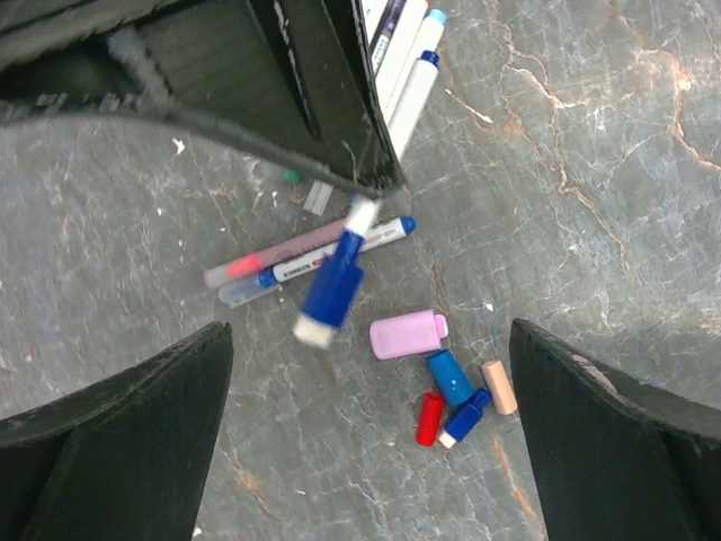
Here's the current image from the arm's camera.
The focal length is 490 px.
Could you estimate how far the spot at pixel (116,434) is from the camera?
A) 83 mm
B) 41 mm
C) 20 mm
A
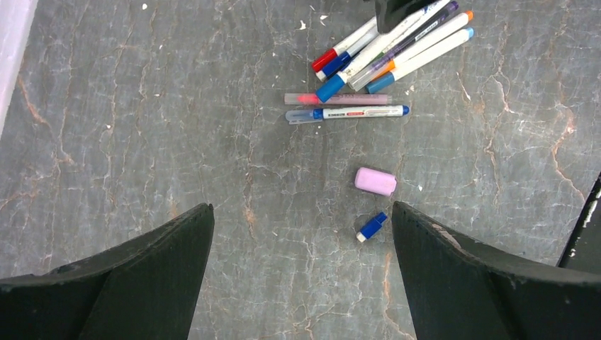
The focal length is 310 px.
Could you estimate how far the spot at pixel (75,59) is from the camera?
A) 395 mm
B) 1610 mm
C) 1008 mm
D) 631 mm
A
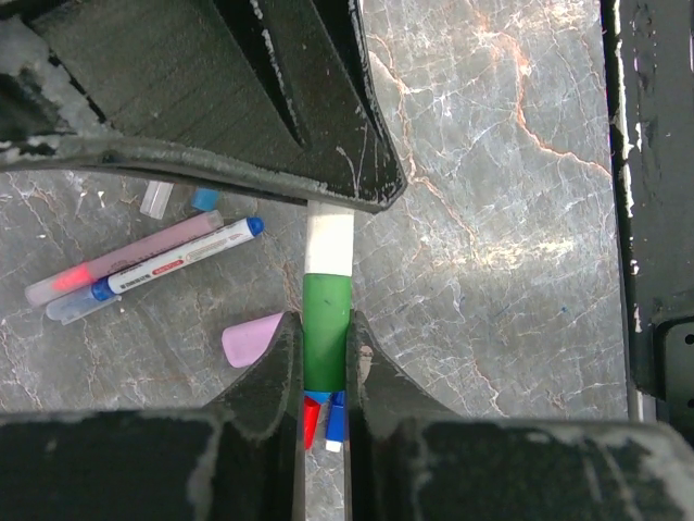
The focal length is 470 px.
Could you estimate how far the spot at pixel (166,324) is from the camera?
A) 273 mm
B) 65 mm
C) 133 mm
A
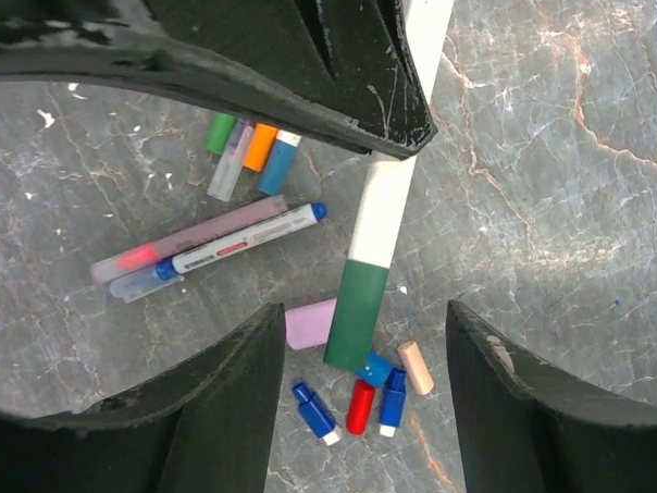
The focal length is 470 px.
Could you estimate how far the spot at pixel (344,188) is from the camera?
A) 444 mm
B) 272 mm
B
